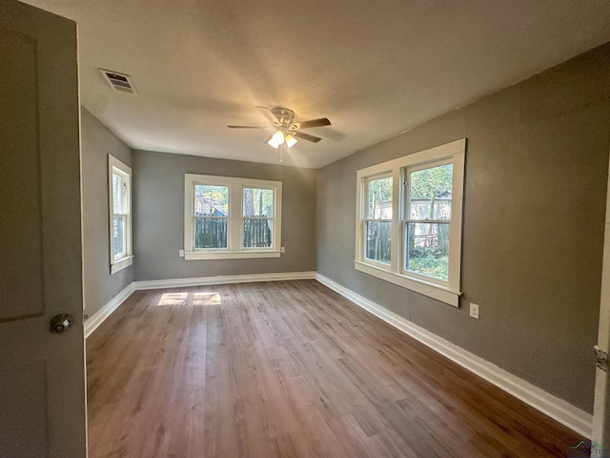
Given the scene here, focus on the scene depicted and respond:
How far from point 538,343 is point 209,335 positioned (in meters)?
2.92

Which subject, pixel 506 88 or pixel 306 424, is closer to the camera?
pixel 306 424

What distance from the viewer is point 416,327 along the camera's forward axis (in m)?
2.81

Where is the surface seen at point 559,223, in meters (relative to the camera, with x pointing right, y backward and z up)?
(1.72, -1.69, 0.04)

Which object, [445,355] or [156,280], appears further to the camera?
[156,280]

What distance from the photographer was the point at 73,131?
0.95 meters

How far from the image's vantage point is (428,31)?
146cm

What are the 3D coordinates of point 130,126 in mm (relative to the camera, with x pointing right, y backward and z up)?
(-2196, -3148, 1287)

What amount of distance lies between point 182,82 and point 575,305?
3.27 m

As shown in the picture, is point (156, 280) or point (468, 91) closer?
point (468, 91)

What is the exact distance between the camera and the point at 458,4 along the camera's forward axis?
1.27m

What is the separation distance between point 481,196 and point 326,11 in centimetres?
188

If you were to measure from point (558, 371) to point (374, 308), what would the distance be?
6.50 feet

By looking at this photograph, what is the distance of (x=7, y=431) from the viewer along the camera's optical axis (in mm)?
867

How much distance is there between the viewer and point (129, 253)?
417cm

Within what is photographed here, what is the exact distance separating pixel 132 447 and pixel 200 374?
2.25 feet

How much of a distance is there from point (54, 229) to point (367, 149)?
3.56m

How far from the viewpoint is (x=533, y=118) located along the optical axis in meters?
1.84

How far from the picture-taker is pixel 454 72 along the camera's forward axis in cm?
185

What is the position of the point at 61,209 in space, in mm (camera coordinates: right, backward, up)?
(-906, -933, 73)

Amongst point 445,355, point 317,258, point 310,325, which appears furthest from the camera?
point 317,258

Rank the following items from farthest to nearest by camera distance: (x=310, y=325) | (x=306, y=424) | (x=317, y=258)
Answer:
(x=317, y=258) > (x=310, y=325) > (x=306, y=424)

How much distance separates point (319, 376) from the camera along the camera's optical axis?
209 centimetres
